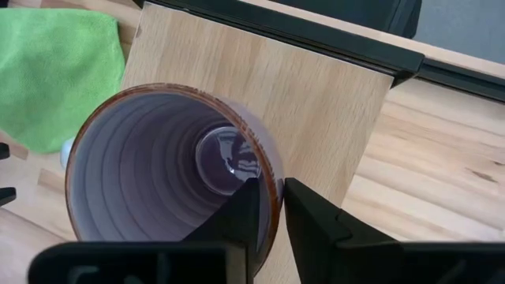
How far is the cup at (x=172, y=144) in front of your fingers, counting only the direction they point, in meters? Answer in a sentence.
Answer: Along the tool axis, the cup at (x=172, y=144) sits beyond the tool tip by 0.041 meters.
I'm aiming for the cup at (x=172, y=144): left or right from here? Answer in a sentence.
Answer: For alignment with the cup at (x=172, y=144), the direction of travel is left.
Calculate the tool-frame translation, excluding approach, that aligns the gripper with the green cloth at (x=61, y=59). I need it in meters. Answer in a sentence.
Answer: To line the gripper up with the green cloth at (x=61, y=59) in its own frame, it should move 0.289 meters left and 0.041 meters up.
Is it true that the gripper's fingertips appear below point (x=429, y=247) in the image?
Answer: No.
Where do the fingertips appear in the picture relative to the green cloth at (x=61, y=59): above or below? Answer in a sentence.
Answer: The fingertips appear below the green cloth at (x=61, y=59) in the picture.
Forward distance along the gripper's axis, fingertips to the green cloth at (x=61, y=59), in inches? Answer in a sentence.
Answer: To be level with the green cloth at (x=61, y=59), the gripper must still advance 11.7 inches.
